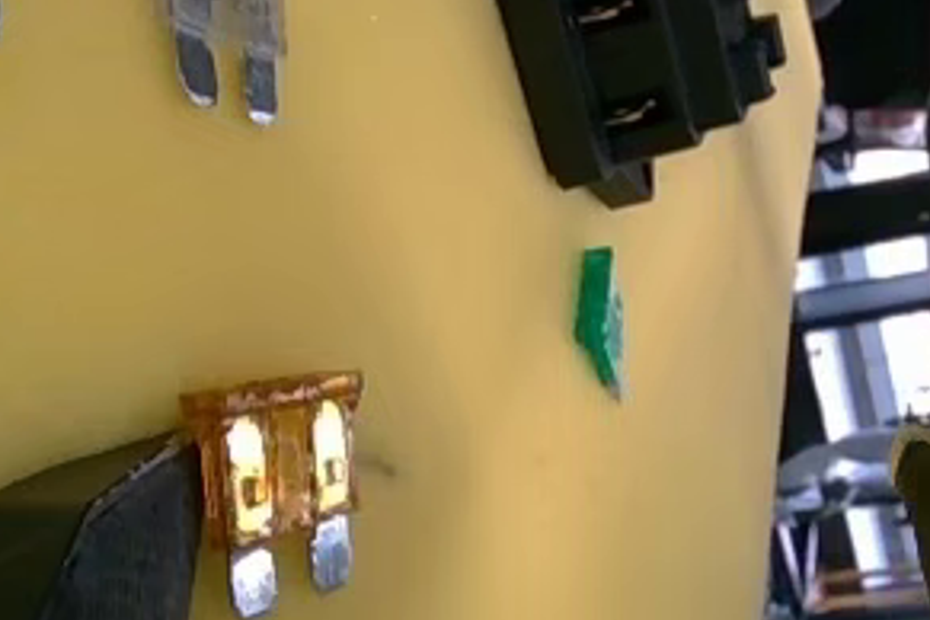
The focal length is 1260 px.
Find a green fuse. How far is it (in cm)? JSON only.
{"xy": [599, 317], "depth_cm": 20.0}
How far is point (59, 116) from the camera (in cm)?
9.5
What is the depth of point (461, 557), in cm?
14.3
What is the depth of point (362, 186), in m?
0.137
